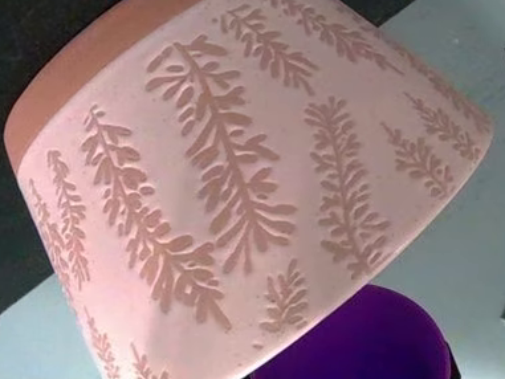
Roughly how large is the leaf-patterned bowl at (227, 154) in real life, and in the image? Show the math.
Physical size ≈ 9.6 cm
Edge pixels: (63, 288), (379, 32)
Size in pixels = √((379 - 63)² + (288 - 32)²) = 407 px
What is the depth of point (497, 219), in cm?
86.5
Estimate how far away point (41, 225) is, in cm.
12.2
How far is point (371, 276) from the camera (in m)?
0.10
